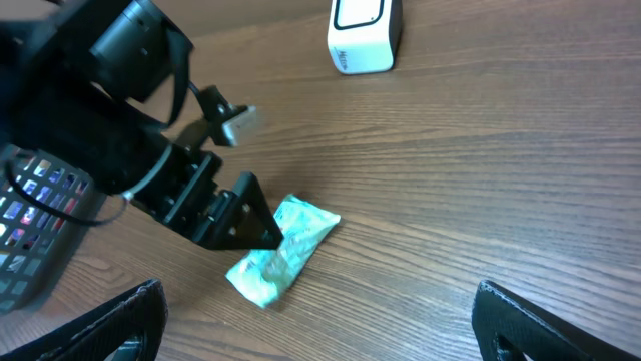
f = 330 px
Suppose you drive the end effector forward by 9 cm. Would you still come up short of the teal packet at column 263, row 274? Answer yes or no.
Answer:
Yes.
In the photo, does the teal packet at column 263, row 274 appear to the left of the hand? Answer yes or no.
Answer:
Yes.
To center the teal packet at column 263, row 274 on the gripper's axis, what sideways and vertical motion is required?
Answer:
5.8 cm left; 16.2 cm down.
